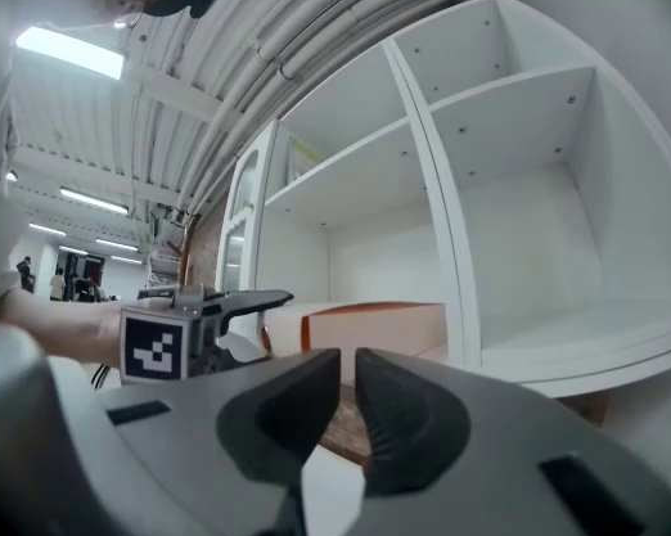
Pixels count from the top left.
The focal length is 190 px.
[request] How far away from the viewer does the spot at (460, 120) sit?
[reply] about 20.0 cm
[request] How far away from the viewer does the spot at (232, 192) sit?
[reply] about 65.7 cm
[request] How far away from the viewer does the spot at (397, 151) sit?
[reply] about 27.9 cm
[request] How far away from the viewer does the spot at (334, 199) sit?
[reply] about 44.1 cm
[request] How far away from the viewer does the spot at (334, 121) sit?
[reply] about 51.9 cm
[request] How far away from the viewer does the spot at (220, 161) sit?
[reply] about 143.9 cm
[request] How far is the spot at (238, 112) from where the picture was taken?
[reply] about 123.4 cm
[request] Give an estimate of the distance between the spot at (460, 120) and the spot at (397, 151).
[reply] about 11.0 cm
